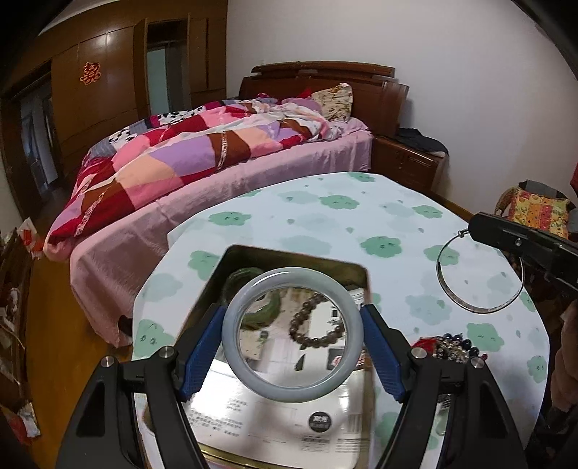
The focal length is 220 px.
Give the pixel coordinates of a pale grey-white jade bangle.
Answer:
(231, 325)

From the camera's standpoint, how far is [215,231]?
306mm

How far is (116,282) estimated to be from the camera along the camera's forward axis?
594 mm

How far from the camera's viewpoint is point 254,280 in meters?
0.119

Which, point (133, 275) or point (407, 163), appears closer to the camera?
point (133, 275)

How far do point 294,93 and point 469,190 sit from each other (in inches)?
71.74

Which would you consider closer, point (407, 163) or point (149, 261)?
point (149, 261)

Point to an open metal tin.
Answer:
[296,258]

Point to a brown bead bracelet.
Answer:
[316,342]

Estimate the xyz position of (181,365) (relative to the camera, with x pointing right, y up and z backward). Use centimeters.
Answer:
(-4.0, -4.2, -6.6)

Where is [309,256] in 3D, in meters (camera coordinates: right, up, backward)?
(0.019, -0.008, -0.226)

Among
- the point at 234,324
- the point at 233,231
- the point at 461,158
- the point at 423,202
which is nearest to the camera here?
the point at 234,324

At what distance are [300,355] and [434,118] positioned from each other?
1949 mm

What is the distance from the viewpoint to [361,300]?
0.730ft

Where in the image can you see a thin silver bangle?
(477, 308)

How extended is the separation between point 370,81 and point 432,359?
1.981 metres

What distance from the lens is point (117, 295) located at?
60.6 cm

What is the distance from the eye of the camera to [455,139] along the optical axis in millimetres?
1239

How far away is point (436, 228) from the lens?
1.113ft

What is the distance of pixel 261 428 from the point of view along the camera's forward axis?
13.1cm

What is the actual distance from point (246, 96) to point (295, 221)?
8.784 ft
